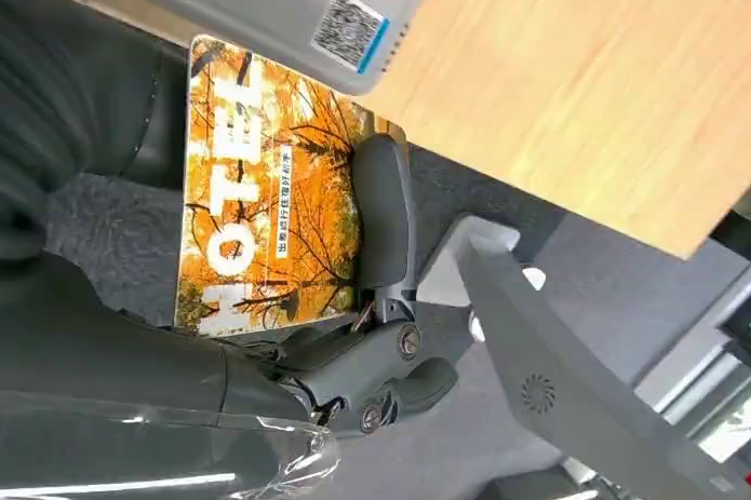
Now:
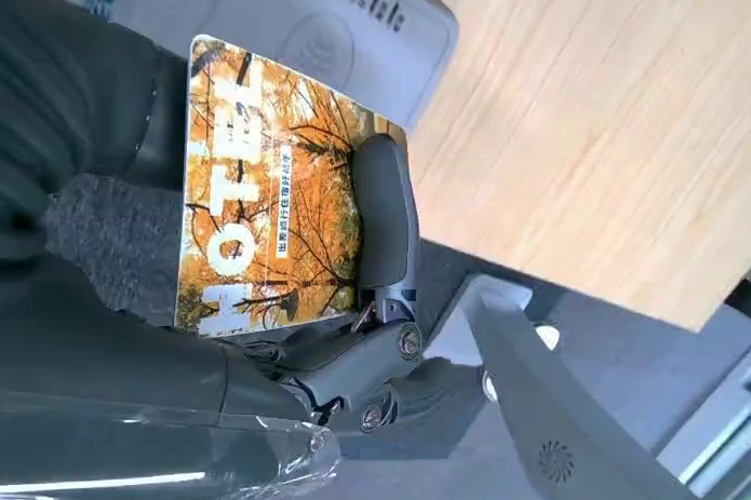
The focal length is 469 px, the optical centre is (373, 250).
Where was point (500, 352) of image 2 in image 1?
[488, 292]
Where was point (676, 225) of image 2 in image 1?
[676, 144]
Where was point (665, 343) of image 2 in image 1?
[646, 286]
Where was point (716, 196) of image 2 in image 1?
[718, 114]
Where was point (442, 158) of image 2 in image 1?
[443, 57]
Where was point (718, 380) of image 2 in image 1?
[694, 320]
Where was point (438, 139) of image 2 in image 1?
[440, 36]
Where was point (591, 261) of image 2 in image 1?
[589, 180]
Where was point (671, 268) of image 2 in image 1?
[667, 191]
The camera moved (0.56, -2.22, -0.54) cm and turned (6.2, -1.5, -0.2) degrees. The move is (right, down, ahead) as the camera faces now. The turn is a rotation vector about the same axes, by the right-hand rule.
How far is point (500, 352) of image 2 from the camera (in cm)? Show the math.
Match in image 1: (488, 292)
Lens distortion: small
Corrected for the turn = (488, 292) rotated by (-6.2, 1.5, 0.2) degrees = (503, 345)
Disparity in y = 345 - 352 = -7 px, too small to triangulate
Depth by eye ≈ 130.8 cm
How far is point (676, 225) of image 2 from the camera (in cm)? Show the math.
Match in image 1: (676, 144)
Lens distortion: small
Corrected for the turn = (676, 144) rotated by (-6.2, 1.5, 0.2) degrees = (688, 196)
Disparity in y = 196 - 225 = -29 px
Pixels from centre = 196 - 250 = -54 px
Depth = (focal length · move down - pixels from centre · move ahead) / disparity = (469 · (-2.22) - (-54) · (-0.54)) / (-29) = (-1041.18 - 29.16) / (-29) = -1070.34 / (-29) = 36.9 cm
